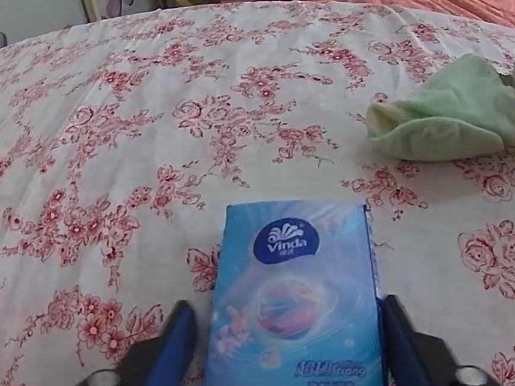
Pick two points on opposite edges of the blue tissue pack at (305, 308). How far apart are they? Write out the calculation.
Real size ~ 5.0 cm
Edges: (213, 308), (377, 308)
Size in the image = 377 - 213 = 164 px
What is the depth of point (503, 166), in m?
0.174
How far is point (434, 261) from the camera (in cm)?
14.0
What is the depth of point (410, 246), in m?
0.145
